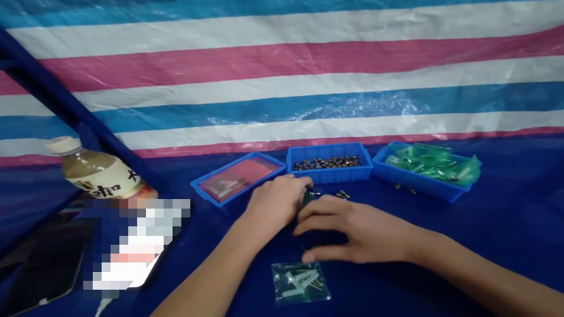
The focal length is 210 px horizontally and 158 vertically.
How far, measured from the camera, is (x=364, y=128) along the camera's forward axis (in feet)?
1.609

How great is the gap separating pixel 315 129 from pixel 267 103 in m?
0.136

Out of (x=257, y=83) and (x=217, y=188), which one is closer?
(x=217, y=188)

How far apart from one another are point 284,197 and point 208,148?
1.098ft

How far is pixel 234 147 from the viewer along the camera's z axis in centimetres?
54.1

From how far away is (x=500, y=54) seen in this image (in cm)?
36.9

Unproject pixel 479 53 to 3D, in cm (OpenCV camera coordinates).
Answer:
(36.1, -25.4, 36.5)

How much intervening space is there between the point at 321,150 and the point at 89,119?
1.572 ft

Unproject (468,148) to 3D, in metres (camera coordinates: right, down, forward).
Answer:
(0.455, -0.033, 0.488)

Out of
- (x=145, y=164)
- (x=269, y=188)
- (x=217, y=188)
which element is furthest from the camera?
(x=145, y=164)

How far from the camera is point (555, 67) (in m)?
0.359

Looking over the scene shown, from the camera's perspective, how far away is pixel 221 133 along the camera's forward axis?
0.527 meters

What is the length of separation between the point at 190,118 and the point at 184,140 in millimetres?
77

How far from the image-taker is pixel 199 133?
1.749ft

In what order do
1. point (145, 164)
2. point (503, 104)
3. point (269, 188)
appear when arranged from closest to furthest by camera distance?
point (269, 188) < point (503, 104) < point (145, 164)

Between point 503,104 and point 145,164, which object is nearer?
point 503,104

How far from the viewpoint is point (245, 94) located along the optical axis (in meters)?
0.474

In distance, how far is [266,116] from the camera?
51.7 cm

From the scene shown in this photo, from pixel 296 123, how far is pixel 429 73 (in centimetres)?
31.2

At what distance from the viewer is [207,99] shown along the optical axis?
0.476 m

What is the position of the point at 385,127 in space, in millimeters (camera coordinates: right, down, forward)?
(244, -96, 483)

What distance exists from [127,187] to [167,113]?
0.770 feet

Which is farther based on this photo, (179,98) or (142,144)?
(142,144)
